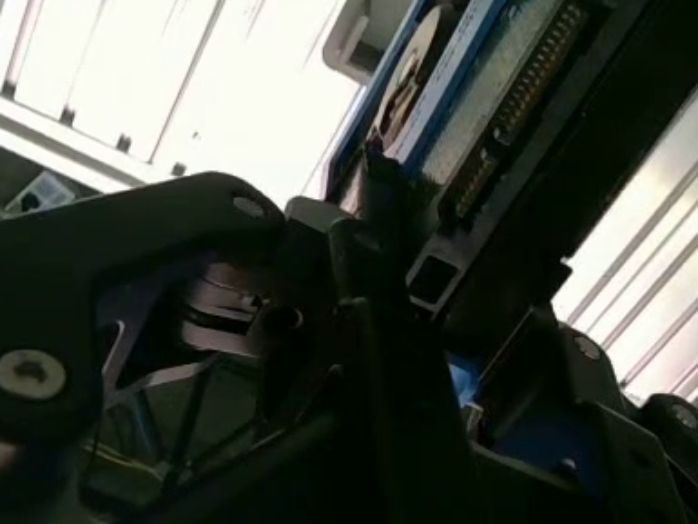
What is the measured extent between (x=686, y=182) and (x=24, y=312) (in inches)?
20.24

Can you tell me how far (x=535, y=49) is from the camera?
0.111m

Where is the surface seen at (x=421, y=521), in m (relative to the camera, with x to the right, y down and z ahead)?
(0.007, 0.025, 0.068)

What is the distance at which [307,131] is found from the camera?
1.628 feet

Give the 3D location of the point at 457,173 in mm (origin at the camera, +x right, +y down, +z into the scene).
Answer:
(19, -15, 124)

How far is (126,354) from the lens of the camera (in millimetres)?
98

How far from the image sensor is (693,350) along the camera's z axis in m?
0.578

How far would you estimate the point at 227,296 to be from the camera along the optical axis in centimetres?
10.9

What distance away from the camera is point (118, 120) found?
0.496 m

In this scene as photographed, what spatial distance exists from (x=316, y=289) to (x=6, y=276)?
4.8 cm

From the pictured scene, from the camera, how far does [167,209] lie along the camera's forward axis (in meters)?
0.102

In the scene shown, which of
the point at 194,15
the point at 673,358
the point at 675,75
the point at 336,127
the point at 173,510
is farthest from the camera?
the point at 673,358

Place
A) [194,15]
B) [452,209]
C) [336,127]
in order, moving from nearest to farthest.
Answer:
[452,209] → [194,15] → [336,127]

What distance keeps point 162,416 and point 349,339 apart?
5.156 ft

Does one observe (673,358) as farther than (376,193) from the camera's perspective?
Yes

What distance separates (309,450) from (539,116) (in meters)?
0.065

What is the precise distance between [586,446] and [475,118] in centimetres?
6.0

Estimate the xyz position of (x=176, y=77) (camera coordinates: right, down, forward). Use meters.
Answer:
(-0.113, -0.121, 0.481)

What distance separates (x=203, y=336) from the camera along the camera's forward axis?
0.357 ft

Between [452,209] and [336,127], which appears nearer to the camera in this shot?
[452,209]

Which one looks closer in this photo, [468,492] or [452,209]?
[468,492]

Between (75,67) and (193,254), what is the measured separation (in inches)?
16.93

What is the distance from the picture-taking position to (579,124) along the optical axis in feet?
0.358
